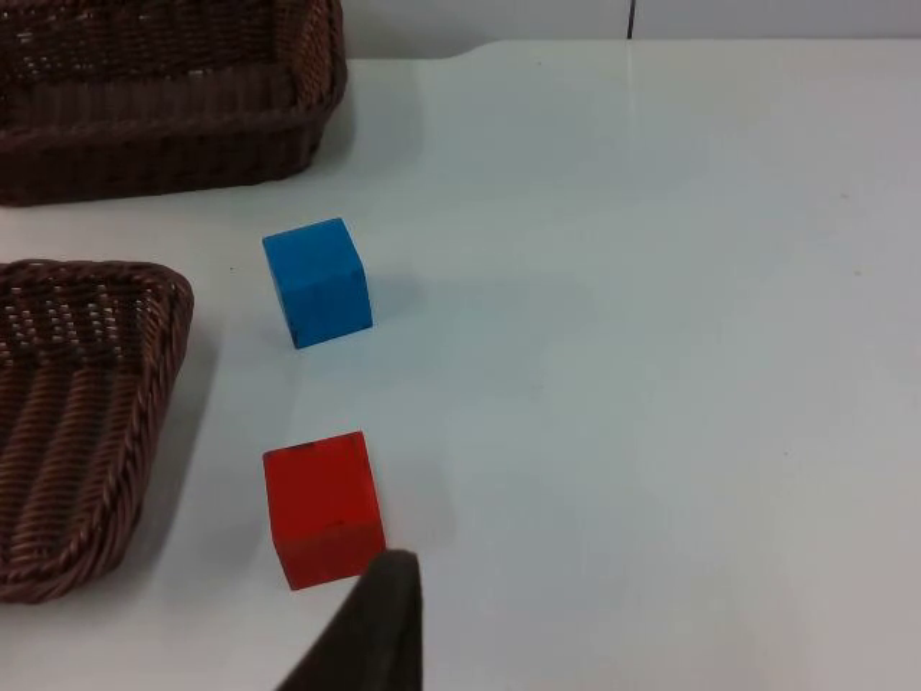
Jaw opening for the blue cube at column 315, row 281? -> 4.9 cm
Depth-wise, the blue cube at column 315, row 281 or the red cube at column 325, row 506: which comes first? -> the red cube
